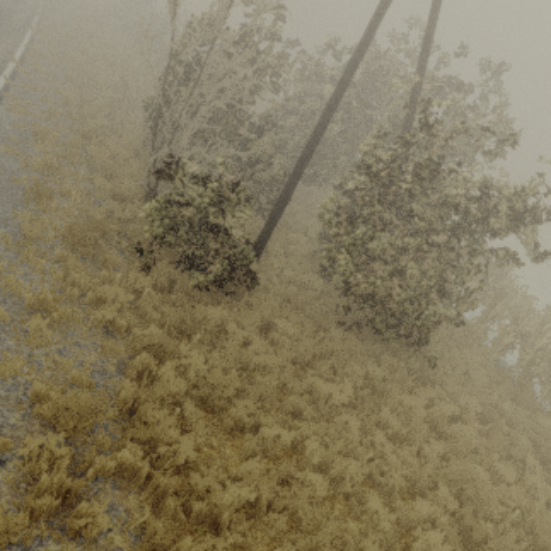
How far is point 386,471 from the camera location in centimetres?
889

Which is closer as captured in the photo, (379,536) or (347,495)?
(379,536)

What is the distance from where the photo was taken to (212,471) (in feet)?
24.3

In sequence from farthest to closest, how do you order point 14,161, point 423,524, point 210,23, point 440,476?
point 210,23 > point 14,161 > point 440,476 > point 423,524

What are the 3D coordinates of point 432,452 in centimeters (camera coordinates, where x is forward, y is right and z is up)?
(964, 290, -323)

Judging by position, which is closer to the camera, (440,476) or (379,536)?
(379,536)

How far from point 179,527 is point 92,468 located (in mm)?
1278

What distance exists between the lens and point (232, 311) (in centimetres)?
1143

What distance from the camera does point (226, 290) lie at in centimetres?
1220

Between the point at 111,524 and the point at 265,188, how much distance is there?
11.9 metres

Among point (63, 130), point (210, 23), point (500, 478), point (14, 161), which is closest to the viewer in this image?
point (500, 478)

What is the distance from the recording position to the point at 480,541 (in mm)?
8190

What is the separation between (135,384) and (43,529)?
2695 mm

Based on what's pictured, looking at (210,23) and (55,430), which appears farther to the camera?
(210,23)

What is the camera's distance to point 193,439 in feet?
25.8

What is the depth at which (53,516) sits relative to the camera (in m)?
6.36

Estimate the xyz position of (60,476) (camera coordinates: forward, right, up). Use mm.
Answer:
(6373, -2285, -2199)

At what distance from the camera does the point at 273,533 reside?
7002mm

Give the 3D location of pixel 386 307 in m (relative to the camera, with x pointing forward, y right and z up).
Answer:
(12.02, 2.55, -0.73)

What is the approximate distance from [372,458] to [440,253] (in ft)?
14.7

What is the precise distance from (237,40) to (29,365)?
10.4 m

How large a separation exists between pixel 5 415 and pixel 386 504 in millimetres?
5512

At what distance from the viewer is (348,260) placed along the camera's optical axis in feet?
35.8
